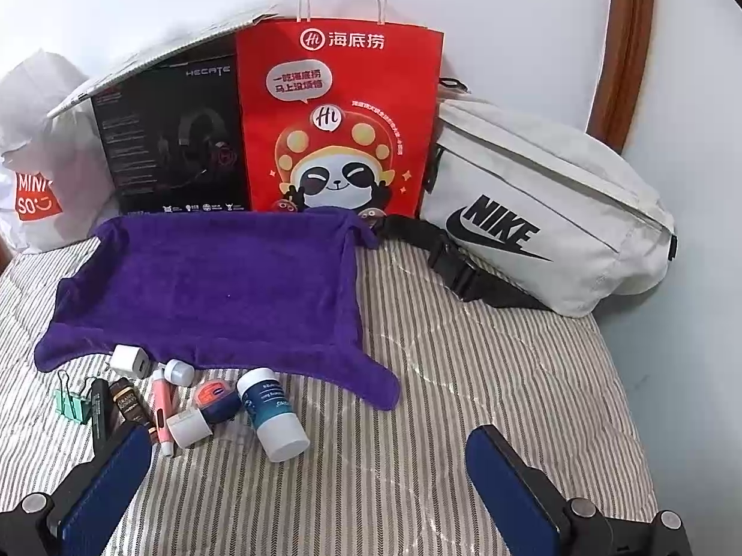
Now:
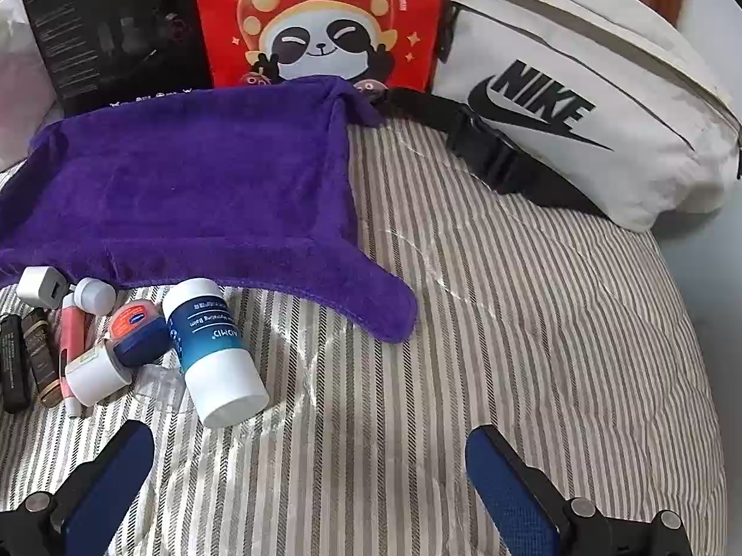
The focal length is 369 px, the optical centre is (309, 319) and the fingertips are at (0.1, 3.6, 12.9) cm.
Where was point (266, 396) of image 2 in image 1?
[308, 442]
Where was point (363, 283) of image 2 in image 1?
[366, 374]
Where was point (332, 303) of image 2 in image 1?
[346, 385]
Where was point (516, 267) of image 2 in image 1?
[471, 356]
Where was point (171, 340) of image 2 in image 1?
[244, 406]
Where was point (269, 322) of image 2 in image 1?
[305, 397]
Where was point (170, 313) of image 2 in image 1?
[244, 389]
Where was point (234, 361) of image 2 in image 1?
[288, 421]
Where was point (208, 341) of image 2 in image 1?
[273, 408]
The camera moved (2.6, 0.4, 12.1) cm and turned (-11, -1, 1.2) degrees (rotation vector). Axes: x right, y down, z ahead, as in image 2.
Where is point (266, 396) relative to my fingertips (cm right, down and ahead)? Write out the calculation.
Same point in image 1: (308, 442)
Lens distortion: small
Without the rotation = (308, 442) rotated by (11, 1, -1.2) degrees = (316, 367)
Shift in x = 316 − 266 = 50 px
Pixels from centre = 316 − 309 = 7 px
Depth = (focal length × move right − pixels from centre × move ahead) / shift = (369 × 2.6 − 7 × 12.1) / 50 = (959.4 − 84.7) / 50 = 874.7 / 50 = 17.5 cm
Right of the camera = (x − centre x) × depth / focal length = (266 − 309) × 17.5 / 369 = -2.0 cm
Down from the camera = (y − centre y) × depth / focal length = (396 − 319) × 17.5 / 369 = 3.7 cm
From the fingertips = (right, down, depth) − fingertips = (-2.0, 3.7, 17.5) − (0.1, 3.6, 12.9) = (-2.1, 0.1, 4.6) cm
If I closed now, would that point be between the fingertips? no
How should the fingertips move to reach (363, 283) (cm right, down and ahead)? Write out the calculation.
Same point in image 1: (366, 374)
Lens distortion: small
Without the rotation = (366, 374) rotated by (11, 1, -1.2) degrees = (372, 302)
Shift in y = 302 − 283 = 19 px
Pixels from centre = 302 − 319 = -17 px
Depth = (focal length × move down − pixels from centre × move ahead) / shift = (369 × 0.4 − (-17) × 12.1) / 19 = (147.6 − (-205.7)) / 19 = 353.3 / 19 = 18.6 cm
Right of the camera = (x − centre x) × depth / focal length = (363 − 309) × 18.6 / 369 = 2.7 cm
Down from the camera = (y − centre y) × depth / focal length = (283 − 319) × 18.6 / 369 = -1.8 cm
From the fingertips = (right, down, depth) − fingertips = (2.7, -1.8, 18.6) − (0.1, 3.6, 12.9) = (2.6, -5.4, 5.7) cm
If I closed now, would that point be between the fingertips? no
